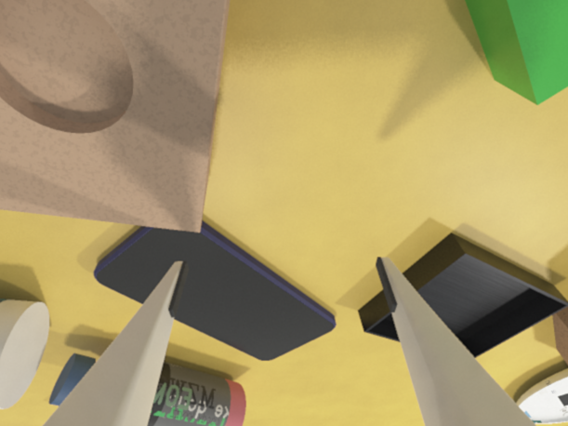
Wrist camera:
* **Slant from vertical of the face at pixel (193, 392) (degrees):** 2
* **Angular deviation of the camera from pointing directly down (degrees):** 40
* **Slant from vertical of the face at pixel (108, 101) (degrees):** 90
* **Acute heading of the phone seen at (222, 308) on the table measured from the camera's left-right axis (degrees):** 51
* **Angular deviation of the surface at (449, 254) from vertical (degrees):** 0
